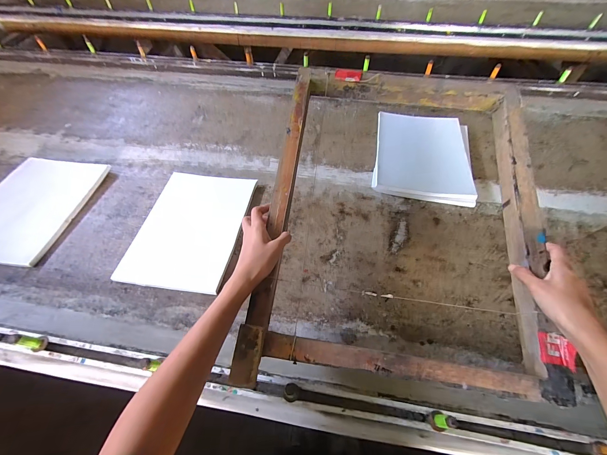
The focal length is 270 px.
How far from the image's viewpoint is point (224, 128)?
75.7 cm

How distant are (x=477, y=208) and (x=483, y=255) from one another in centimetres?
11.8

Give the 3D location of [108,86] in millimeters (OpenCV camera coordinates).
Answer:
(-646, -467, 890)

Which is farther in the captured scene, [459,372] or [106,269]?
[106,269]

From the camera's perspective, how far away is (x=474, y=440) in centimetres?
34.0

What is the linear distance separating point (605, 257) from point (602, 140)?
0.380 metres

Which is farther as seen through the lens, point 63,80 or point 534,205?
point 63,80

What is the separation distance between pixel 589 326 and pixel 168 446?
0.462 m

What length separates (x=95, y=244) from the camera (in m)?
0.539

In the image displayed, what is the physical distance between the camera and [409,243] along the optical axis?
0.532m

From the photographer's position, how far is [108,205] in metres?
0.601

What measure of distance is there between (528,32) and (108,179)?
1483mm

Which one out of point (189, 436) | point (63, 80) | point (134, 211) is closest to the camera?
point (134, 211)

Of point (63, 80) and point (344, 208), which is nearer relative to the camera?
point (344, 208)

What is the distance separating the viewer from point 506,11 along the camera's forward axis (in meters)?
1.151

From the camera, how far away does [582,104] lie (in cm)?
75.8

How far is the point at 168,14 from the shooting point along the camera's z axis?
113.6 cm

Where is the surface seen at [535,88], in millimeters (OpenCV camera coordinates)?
(692, -416, 805)

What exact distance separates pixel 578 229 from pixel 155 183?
0.914 m

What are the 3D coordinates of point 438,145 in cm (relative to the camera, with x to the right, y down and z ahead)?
(32.2, -19.7, 64.2)

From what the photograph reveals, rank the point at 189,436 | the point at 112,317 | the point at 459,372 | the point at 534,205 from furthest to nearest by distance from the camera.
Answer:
the point at 189,436
the point at 112,317
the point at 534,205
the point at 459,372

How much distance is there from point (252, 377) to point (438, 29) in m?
1.311

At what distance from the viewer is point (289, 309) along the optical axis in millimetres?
462
